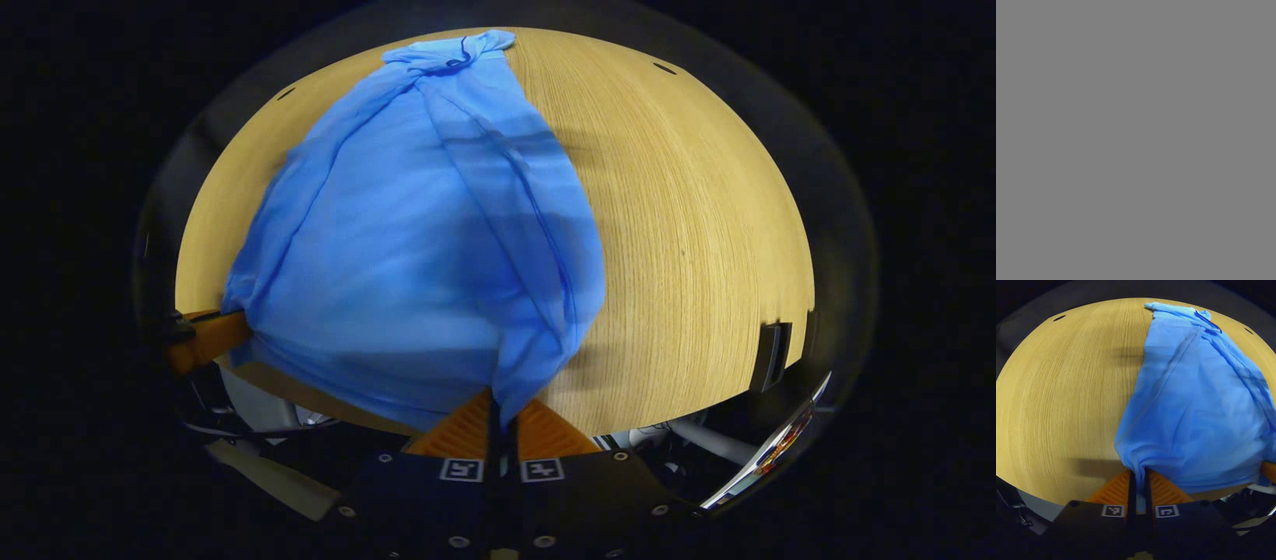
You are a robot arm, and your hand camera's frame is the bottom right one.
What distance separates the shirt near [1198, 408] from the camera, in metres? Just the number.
0.152
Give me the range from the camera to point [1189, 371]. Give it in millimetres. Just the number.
157
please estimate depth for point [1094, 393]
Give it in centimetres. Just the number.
16.5
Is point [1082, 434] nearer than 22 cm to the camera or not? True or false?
true
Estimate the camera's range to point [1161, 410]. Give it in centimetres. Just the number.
14.8
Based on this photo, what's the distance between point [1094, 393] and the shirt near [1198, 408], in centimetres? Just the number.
14.4
